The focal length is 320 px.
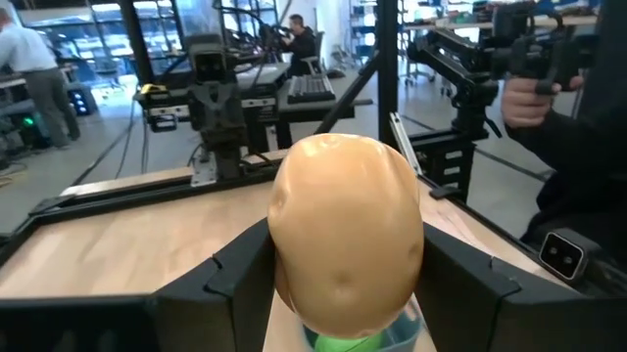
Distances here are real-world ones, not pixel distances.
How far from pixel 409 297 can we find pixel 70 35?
5.426 meters

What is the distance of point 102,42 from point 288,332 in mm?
5163

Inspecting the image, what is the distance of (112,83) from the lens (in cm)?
439.7

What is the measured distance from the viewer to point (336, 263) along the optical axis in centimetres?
7.7

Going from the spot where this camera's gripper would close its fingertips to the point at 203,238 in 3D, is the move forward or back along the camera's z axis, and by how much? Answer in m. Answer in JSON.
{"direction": "forward", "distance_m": 0.403}

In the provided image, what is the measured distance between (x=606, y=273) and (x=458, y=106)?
56.3 centimetres

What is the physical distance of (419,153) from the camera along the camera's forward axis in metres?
0.770

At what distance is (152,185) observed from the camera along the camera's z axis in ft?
2.240

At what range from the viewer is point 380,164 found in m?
0.083

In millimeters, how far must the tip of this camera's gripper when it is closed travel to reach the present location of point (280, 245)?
31

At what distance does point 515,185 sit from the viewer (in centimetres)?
218.6

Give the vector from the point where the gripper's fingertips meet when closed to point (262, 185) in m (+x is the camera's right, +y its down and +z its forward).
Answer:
(-0.125, -0.006, 0.563)

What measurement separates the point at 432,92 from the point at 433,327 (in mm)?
4784

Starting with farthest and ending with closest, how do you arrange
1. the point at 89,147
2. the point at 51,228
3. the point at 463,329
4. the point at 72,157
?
the point at 89,147, the point at 72,157, the point at 51,228, the point at 463,329

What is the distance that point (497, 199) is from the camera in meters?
2.040

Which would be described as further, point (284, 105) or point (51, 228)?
point (284, 105)

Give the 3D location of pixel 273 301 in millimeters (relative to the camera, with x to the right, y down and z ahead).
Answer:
(-51, 147, 379)

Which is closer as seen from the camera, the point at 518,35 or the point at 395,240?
the point at 395,240

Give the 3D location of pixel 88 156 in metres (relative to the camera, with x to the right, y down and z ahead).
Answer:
(-2.531, -0.247, 3.494)

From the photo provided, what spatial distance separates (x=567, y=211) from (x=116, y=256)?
3.182ft

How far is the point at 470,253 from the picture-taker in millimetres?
77

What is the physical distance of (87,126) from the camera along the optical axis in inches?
183.44

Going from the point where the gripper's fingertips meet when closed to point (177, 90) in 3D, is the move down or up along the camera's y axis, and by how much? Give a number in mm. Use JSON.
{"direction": "up", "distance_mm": 145}

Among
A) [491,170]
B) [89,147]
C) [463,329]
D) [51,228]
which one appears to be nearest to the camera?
[463,329]

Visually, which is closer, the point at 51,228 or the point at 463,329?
the point at 463,329

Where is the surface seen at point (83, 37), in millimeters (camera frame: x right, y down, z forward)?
(-3034, -1850, 4093)

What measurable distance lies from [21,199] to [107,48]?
252.6cm
